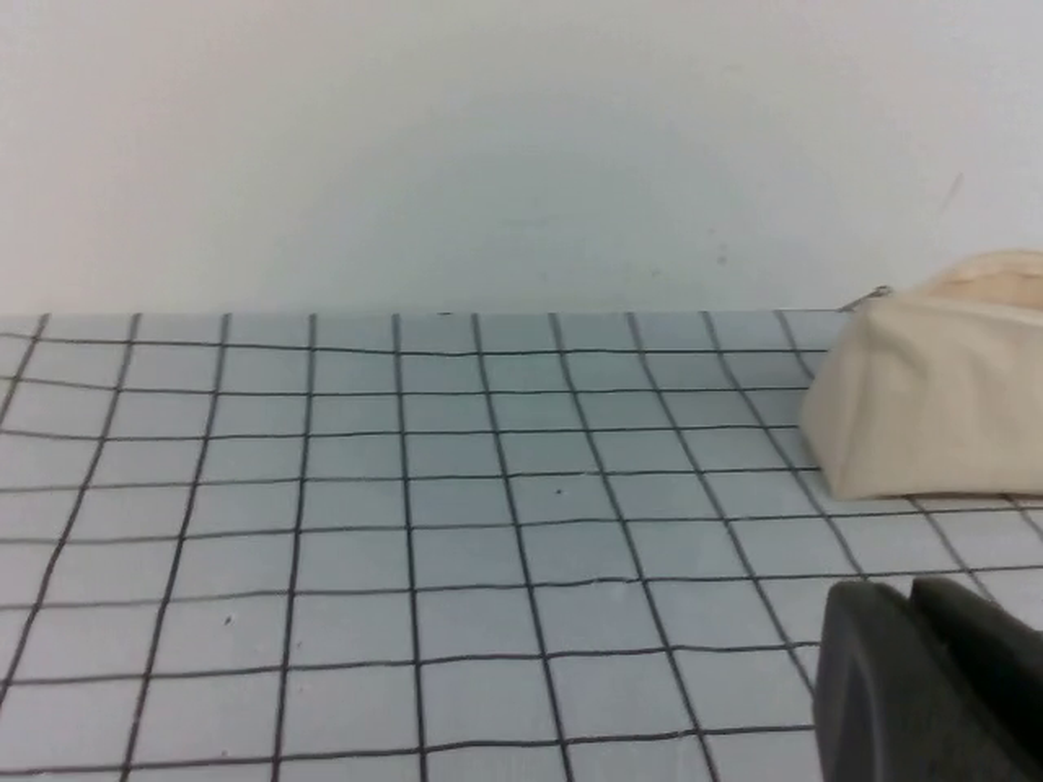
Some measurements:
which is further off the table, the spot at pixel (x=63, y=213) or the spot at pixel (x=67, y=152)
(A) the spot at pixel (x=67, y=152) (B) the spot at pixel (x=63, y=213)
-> (A) the spot at pixel (x=67, y=152)
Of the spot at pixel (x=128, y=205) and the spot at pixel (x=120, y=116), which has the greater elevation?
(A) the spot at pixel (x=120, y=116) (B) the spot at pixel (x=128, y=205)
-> (A) the spot at pixel (x=120, y=116)
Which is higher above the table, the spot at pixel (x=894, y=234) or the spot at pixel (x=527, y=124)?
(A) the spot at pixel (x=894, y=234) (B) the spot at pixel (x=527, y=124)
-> (B) the spot at pixel (x=527, y=124)
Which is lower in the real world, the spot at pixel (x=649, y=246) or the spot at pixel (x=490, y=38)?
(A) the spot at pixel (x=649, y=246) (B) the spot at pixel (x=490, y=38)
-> (A) the spot at pixel (x=649, y=246)
